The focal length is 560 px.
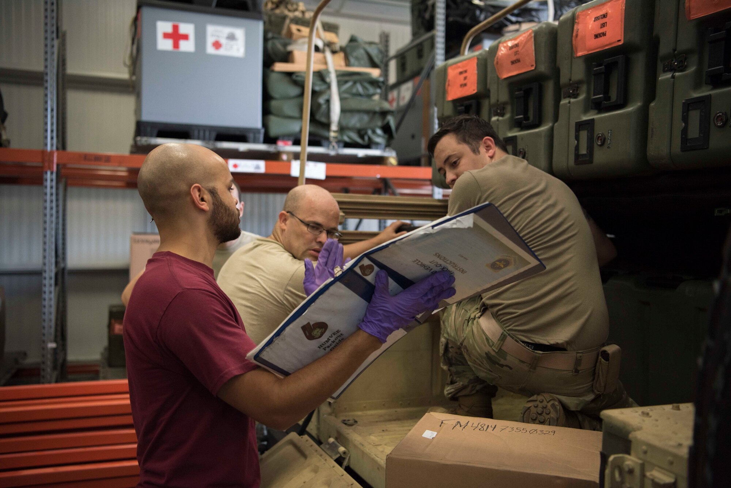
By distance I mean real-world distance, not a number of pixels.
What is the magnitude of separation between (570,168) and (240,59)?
10.2 feet

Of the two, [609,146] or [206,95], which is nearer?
[609,146]

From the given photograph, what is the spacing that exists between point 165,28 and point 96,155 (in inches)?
46.1

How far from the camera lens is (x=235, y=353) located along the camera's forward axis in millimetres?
1324

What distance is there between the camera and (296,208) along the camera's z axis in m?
2.64

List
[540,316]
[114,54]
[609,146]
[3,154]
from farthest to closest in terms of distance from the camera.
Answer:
[114,54], [3,154], [609,146], [540,316]

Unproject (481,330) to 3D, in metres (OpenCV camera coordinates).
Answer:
(0.47, 0.35, 2.28)

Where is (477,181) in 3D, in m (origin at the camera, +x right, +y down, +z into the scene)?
(0.44, -0.25, 2.21)

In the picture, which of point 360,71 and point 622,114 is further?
point 360,71

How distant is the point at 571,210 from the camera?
2197mm

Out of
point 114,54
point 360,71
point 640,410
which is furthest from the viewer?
point 114,54

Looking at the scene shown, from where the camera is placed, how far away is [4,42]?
686 centimetres

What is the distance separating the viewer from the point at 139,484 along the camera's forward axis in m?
1.46

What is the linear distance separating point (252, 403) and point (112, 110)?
704 centimetres

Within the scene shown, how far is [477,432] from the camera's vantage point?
1725 mm

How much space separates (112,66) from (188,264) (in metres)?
6.88

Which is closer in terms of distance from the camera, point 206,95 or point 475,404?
point 475,404

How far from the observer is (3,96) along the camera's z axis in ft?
22.5

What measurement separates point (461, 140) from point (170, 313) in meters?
1.68

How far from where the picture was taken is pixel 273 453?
2.36m

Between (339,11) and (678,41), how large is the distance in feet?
22.8

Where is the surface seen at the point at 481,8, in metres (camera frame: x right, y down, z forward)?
(1.14, -2.30, 5.51)

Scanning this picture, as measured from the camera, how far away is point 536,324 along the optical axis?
213 cm
